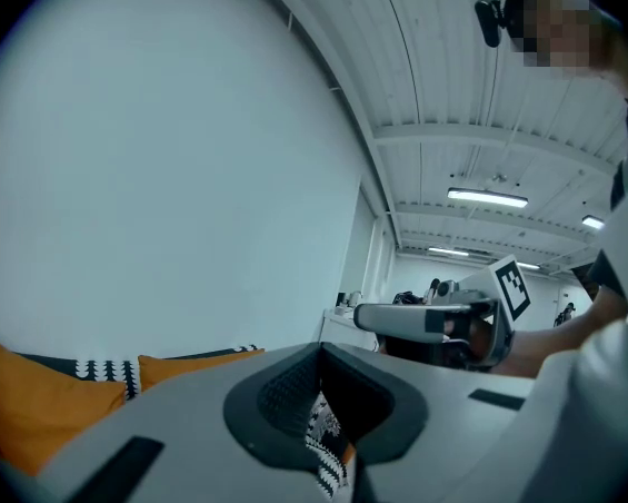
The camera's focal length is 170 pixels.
The range from the camera to point x=199, y=148 is 0.54 metres.
The range from the camera to point x=442, y=154 is 1.70 metres.
The range from the camera to point x=426, y=180 is 2.32 metres.
The range from the camera to point x=182, y=284 is 0.55 metres.
The range from the camera to point x=340, y=124 is 1.45 metres.
The range from the camera to point x=430, y=208 is 2.90 metres.
Measured in 3D, the distance from point x=199, y=148 to point x=416, y=240 is 5.18 metres.
Along the camera's viewing axis, point x=416, y=240 is 4.43 metres out.
